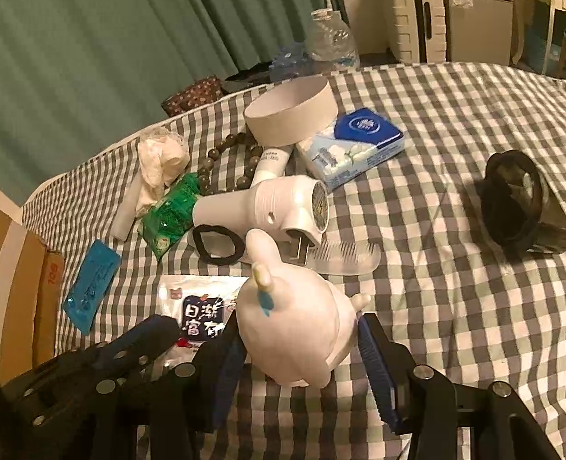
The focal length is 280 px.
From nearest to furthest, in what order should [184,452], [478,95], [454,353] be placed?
[184,452], [454,353], [478,95]

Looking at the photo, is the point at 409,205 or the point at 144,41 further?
the point at 144,41

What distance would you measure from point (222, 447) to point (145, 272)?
0.543 ft

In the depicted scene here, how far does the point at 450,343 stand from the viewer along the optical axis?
12.0 cm

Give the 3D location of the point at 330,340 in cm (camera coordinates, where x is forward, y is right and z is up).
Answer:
(8.7, 1.6, -3.7)

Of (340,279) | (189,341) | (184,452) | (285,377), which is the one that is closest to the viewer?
(184,452)

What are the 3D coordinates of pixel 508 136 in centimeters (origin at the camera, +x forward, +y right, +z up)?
(16.9, 18.9, 8.5)

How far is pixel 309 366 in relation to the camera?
0.085m

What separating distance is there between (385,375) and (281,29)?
1.928m

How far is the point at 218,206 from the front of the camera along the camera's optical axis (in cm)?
19.1

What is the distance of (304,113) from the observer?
0.196 m

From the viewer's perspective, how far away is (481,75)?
0.197 metres

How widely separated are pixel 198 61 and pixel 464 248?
181.0cm

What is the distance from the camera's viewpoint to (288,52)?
1.286 metres

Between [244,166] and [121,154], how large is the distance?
8.66 inches

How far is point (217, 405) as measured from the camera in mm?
65

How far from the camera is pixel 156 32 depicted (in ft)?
3.556

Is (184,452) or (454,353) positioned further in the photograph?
(454,353)

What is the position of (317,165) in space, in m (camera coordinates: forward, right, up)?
(0.191, 0.024, 0.045)

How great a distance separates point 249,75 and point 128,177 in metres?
1.711

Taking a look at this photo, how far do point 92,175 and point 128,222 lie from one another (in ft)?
0.616

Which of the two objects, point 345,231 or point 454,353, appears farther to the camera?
point 345,231

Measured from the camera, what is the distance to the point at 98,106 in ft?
2.603
